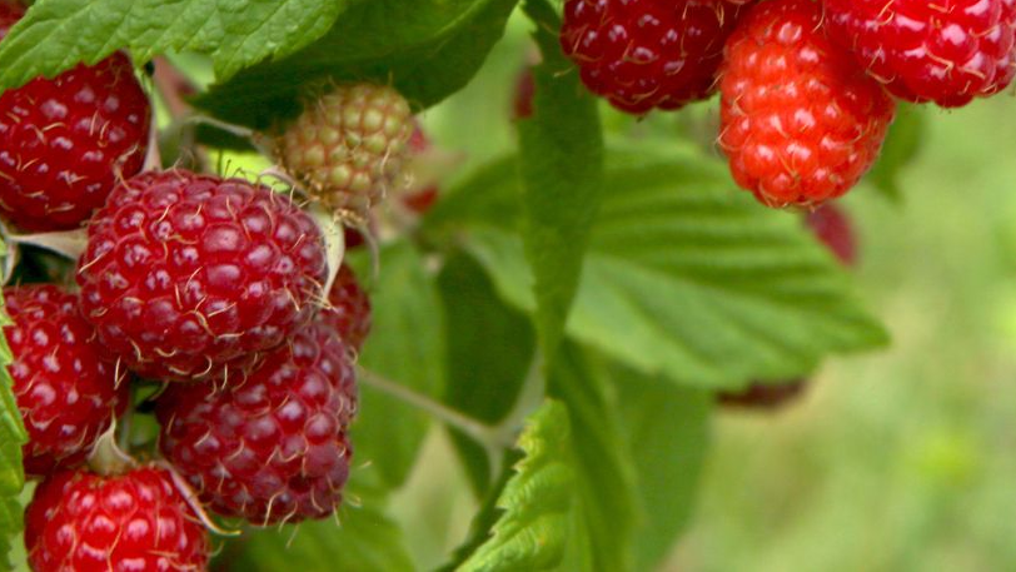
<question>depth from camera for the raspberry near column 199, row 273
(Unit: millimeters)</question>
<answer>approximately 233 mm</answer>
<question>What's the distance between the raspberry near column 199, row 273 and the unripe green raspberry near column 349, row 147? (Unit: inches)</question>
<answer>approximately 0.8 in</answer>
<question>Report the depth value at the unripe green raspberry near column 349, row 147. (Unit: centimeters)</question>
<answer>approximately 24.7 cm</answer>
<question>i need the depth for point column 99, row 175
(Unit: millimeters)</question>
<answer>approximately 244 mm</answer>
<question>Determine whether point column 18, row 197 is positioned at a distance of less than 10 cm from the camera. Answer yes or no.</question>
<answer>no</answer>
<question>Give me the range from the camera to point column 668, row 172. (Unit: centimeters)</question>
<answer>approximately 34.2 cm</answer>
